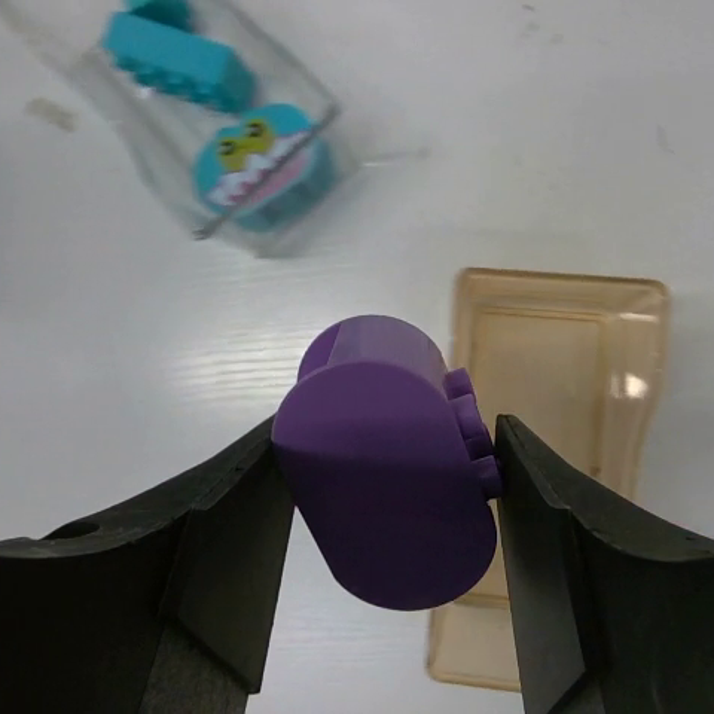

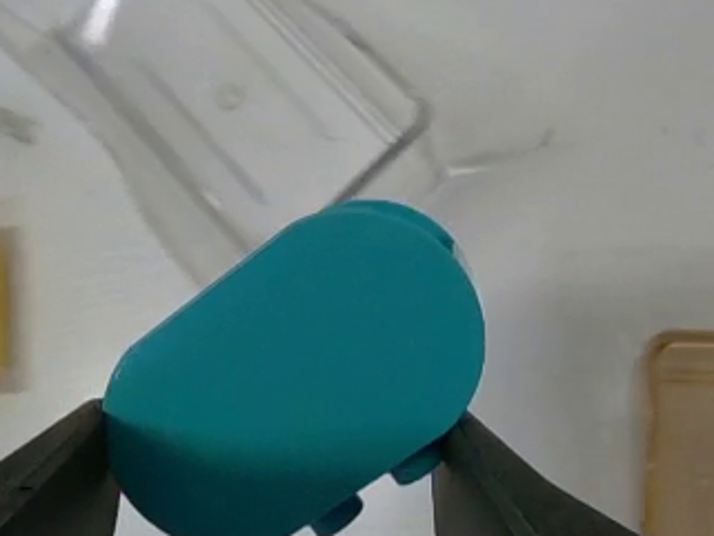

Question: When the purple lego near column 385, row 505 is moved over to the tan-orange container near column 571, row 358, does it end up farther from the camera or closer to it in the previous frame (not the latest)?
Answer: farther

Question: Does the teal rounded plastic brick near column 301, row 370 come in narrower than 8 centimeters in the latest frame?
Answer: yes

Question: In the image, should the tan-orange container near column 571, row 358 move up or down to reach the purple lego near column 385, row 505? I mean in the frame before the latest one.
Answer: down

